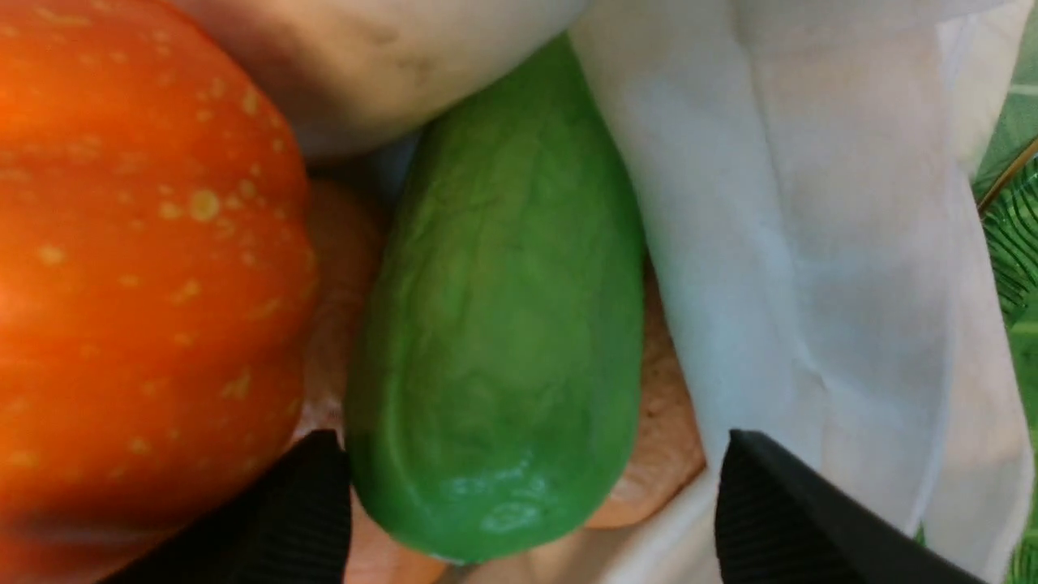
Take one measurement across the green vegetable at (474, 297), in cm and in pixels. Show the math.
True size ≈ 4.6 cm
Opposite edges: (374, 291), (642, 307)
Size in pixels = sqrt((642 - 374)^2 + (307 - 291)^2) = 268 px
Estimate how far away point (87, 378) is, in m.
0.071
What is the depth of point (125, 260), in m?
0.072
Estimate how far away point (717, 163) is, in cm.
11.8
